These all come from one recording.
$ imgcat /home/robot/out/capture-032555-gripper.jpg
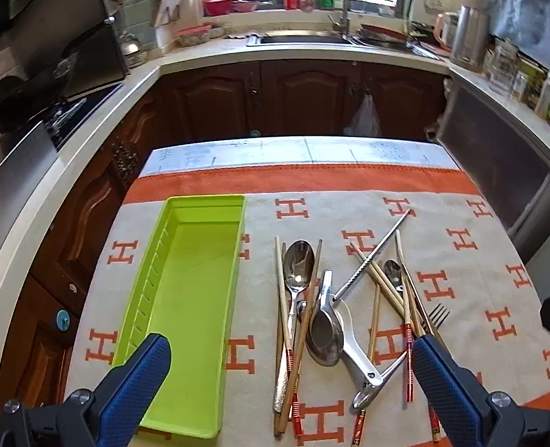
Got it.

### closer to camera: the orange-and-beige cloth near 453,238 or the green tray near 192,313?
green tray

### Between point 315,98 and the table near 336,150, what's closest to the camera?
table near 336,150

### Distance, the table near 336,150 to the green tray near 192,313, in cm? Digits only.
41.0

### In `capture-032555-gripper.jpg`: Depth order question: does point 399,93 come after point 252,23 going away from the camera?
Nope.

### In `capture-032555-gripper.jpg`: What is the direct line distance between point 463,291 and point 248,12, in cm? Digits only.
148.5

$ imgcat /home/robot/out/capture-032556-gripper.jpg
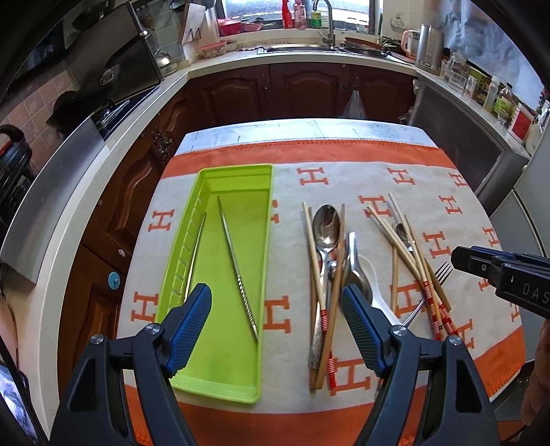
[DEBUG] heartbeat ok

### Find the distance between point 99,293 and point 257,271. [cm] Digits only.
32.7

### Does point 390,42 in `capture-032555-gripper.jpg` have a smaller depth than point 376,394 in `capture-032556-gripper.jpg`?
Nope.

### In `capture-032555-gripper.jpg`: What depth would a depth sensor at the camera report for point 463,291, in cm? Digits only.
31.8

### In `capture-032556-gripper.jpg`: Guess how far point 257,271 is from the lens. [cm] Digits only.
25.9

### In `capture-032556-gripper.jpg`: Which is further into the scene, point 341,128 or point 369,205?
point 341,128

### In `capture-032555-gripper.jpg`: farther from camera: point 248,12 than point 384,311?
Yep.

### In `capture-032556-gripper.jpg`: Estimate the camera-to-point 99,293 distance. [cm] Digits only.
29.2

